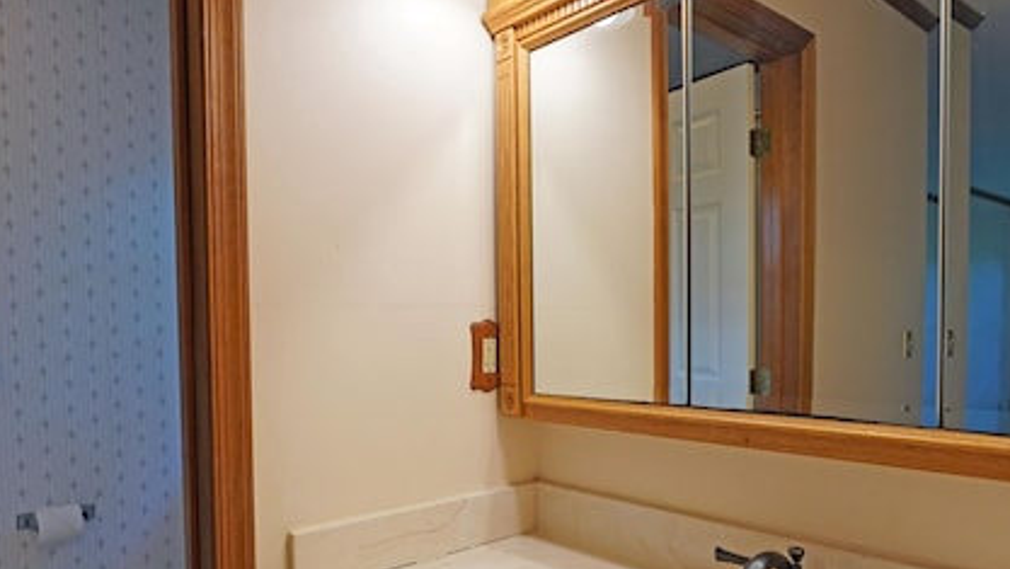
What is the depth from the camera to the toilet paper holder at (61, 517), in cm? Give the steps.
Edges: (15, 521), (96, 515)
Actual span parallel to the image plane ≈ 22.7 cm
Span in pixels = √((96 - 15)² + (521 - 515)²) = 81 px
Focal length ≈ 680 px
Distance = focal length · actual span / span in pixels = 680 · 22.7 / 81 = 190.6 cm
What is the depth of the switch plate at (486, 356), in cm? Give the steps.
Edges: (484, 319), (484, 392)
Actual span parallel to the image plane ≈ 14.0 cm
Span in pixels = 392 - 319 = 73 px
Distance = focal length · actual span / span in pixels = 680 · 14.0 / 73 = 130.4 cm
